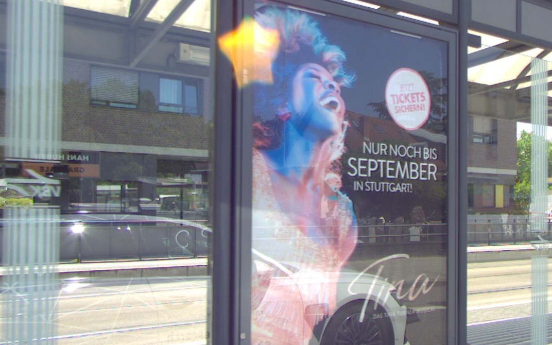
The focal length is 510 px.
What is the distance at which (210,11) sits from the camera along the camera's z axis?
80.7 inches

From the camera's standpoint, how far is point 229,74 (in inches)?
82.4

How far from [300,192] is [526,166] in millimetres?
1611

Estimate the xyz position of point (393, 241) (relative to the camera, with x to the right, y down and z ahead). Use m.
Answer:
(0.57, 0.32, 2.44)

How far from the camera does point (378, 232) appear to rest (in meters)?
2.37

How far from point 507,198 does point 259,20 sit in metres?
35.2

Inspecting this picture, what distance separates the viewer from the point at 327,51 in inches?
92.4

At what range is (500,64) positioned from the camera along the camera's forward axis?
538cm

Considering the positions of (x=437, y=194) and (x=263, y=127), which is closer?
(x=263, y=127)

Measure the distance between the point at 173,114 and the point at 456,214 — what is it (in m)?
21.6

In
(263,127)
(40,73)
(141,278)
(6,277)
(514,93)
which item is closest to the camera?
(40,73)

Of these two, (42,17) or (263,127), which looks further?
(263,127)

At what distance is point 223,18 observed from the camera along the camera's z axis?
2.08m

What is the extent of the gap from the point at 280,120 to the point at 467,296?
25.4ft

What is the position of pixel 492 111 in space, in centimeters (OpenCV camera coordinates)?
(236, -64, 547)

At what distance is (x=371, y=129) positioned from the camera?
8.00ft

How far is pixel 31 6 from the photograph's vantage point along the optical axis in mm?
1797

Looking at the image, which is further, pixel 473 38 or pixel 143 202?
pixel 143 202

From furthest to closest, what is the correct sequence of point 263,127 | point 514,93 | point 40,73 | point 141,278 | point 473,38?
point 141,278 → point 514,93 → point 473,38 → point 263,127 → point 40,73

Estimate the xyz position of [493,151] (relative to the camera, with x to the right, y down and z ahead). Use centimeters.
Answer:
(1432, -135, 3285)

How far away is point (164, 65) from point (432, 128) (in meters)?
2.10

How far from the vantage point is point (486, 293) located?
910cm

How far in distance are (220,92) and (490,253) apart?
1537 centimetres
